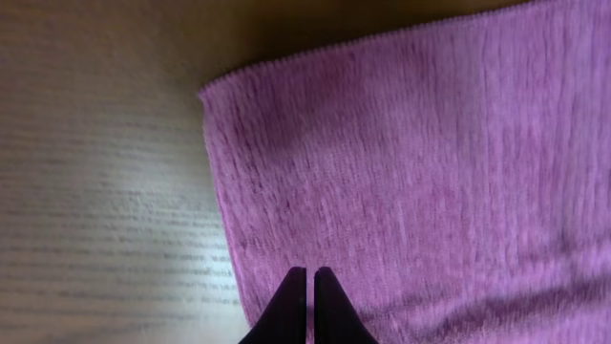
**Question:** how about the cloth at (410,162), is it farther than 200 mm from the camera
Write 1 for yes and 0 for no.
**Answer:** 0

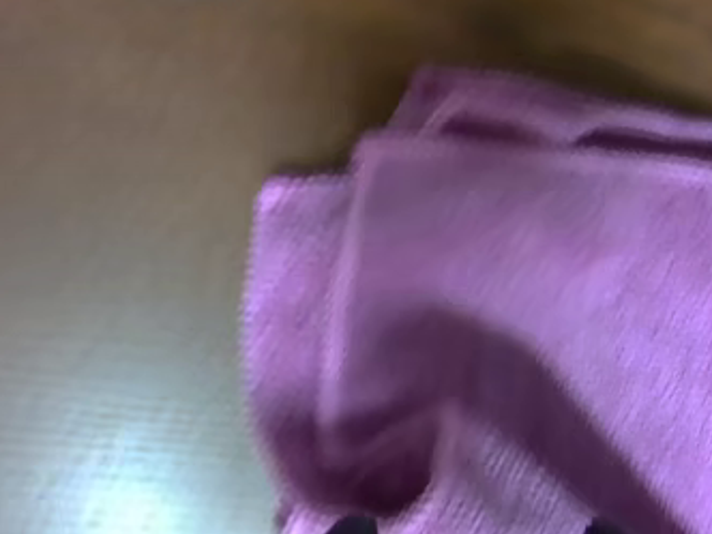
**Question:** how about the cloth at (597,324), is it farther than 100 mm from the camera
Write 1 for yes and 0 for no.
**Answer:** 1

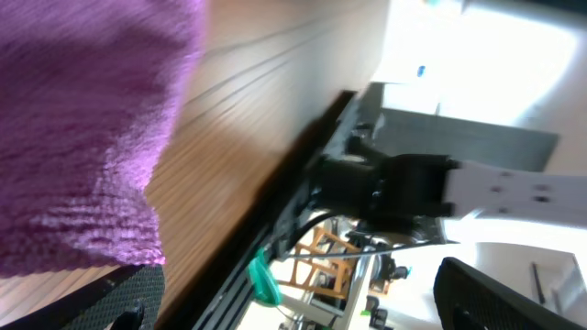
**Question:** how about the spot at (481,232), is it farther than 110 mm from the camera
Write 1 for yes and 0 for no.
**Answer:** 1

